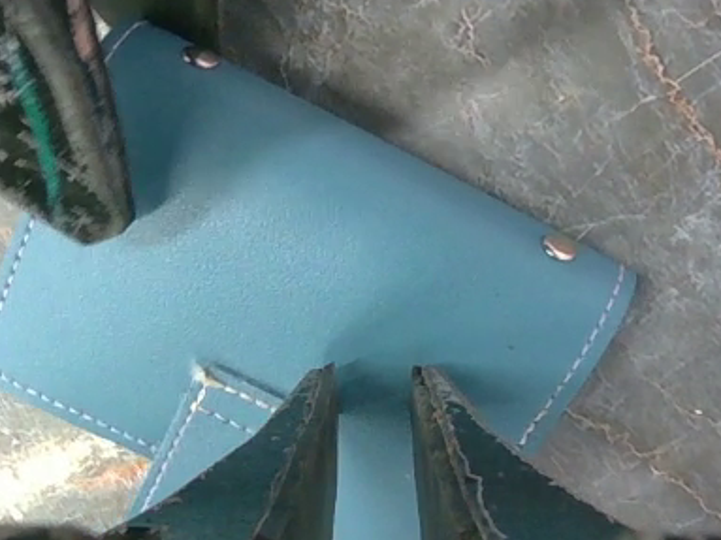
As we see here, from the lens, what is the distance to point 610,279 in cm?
14.6

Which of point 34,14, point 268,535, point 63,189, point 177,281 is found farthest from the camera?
point 177,281

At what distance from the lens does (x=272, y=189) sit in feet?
0.478

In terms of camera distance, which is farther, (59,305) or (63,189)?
(59,305)

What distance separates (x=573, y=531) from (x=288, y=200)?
0.284 ft

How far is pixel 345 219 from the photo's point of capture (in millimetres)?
146

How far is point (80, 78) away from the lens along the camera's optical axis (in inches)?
4.25

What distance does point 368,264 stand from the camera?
0.146 m

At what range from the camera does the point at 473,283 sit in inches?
5.72

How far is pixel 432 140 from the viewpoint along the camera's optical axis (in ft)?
0.521

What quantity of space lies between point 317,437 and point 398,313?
0.043 metres

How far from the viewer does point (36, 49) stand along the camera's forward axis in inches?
4.10

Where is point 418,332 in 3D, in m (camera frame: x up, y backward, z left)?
(-0.011, -0.147, -0.011)

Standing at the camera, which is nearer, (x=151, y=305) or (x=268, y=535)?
(x=268, y=535)

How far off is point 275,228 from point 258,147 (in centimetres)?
1.5

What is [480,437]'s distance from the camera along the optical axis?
0.343 feet

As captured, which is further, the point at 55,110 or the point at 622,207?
the point at 622,207

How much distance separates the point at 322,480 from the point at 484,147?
75 millimetres

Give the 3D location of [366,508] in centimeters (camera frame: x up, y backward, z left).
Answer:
(-4.7, -15.7, -0.1)

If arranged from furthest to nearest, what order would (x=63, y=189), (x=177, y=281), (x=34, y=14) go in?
(x=177, y=281) > (x=63, y=189) > (x=34, y=14)

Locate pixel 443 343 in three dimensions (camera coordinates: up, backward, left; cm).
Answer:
(-1.3, -14.7, -1.5)

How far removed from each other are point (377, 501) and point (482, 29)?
0.301 feet
